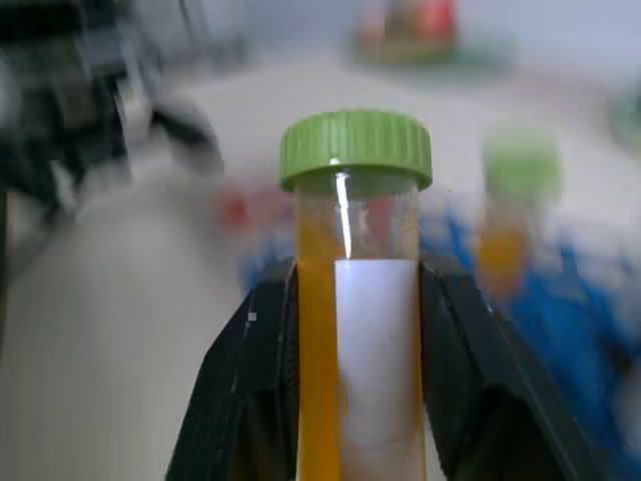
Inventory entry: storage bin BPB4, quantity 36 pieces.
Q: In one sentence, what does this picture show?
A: A gripper with two dark fingers holds a green-capped tube of orange-yellow contents in front of a blurred, pale work surface.
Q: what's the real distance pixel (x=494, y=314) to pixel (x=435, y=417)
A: 2.4 cm
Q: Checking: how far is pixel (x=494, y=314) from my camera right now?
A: 6.8 cm
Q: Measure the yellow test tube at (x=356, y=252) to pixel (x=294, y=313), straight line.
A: 1.7 cm
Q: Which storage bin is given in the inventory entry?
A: BPB4
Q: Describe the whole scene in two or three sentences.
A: A dark two-fingered gripper holds a clear tube with a ridged green cap, orange-yellow contents and a blank white label. Behind it, out of focus on a pale surface, are a similar green-capped tube and something bright blue. Dark equipment blurs into the upper left, and there are red and green shapes near the top.
